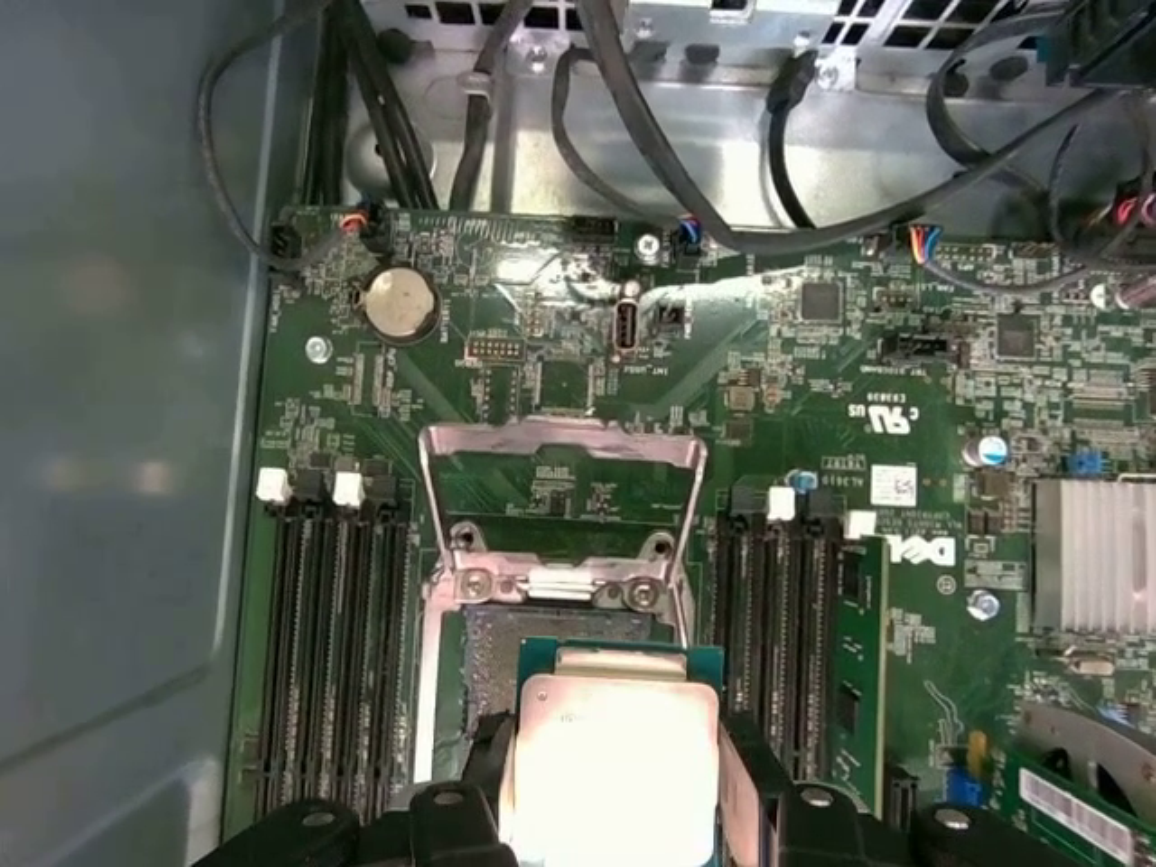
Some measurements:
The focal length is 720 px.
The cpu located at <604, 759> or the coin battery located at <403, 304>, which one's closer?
the cpu

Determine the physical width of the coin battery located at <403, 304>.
about 22 millimeters

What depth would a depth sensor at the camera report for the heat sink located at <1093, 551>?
about 195 millimeters

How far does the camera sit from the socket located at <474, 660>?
about 198 millimeters

